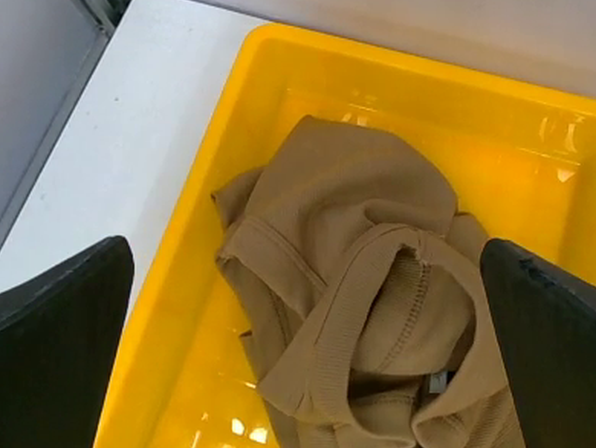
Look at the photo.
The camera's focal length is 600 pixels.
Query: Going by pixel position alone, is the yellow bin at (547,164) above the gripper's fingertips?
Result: yep
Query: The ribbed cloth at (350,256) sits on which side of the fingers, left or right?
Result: right
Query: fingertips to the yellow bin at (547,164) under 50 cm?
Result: yep
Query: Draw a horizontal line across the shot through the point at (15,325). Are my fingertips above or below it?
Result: above
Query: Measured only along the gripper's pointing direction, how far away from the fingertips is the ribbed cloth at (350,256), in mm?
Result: 79 mm
